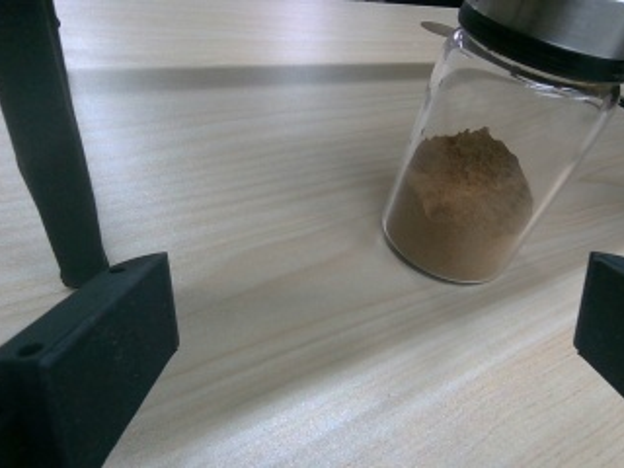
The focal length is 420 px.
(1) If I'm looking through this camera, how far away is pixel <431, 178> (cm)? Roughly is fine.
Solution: That's 14 centimetres.
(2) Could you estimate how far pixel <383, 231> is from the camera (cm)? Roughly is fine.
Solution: I'd estimate 17 centimetres.
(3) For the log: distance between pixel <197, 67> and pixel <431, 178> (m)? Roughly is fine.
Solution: I'd say 0.17 metres.
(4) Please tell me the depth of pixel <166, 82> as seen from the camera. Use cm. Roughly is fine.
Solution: Around 23 centimetres.
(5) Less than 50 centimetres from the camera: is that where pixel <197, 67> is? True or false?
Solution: true
